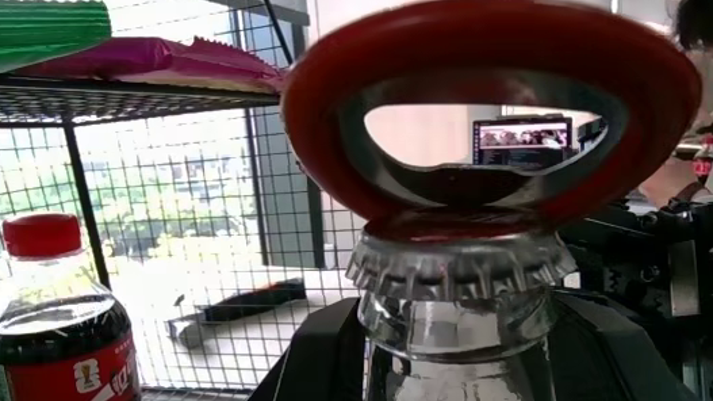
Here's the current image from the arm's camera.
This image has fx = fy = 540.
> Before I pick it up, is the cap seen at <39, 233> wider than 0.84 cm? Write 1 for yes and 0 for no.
1
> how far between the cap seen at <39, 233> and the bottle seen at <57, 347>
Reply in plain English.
Roughly 5.1 cm.
